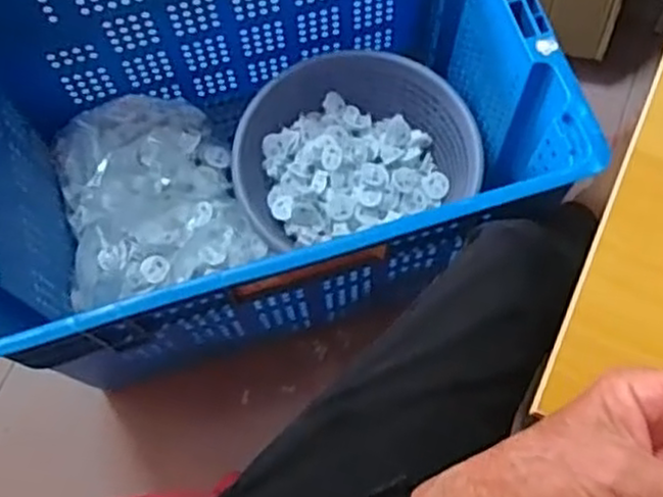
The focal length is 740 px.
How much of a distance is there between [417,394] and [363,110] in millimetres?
551

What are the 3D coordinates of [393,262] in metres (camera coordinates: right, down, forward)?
(0.067, 0.015, 0.791)

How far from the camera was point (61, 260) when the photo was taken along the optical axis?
2.790 feet

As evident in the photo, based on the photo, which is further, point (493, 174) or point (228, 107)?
point (228, 107)

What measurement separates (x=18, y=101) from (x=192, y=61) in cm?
21.4

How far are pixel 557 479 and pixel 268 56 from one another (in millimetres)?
796

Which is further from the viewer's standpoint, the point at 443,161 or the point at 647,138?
the point at 443,161

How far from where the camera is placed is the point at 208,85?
1007 mm

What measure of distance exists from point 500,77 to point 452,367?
0.403 m

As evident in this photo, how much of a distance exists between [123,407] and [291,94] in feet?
1.446

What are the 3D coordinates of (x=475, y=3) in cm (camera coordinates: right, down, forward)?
(16.0, -27.2, 81.7)

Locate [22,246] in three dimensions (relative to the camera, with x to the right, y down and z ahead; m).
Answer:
(-0.303, -0.002, 0.753)

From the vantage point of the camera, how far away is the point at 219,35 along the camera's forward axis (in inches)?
36.68

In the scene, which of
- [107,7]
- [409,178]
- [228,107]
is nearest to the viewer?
[107,7]

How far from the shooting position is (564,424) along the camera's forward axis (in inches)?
12.25

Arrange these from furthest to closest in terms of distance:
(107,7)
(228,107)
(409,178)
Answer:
(228,107)
(409,178)
(107,7)

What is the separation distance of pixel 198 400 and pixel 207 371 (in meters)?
0.036

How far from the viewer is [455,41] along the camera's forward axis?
0.928 m

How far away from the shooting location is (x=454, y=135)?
0.931 metres

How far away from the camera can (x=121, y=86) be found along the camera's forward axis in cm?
96.1

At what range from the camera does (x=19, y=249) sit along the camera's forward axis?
2.440ft

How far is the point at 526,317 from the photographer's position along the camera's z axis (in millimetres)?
501

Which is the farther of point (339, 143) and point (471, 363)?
point (339, 143)
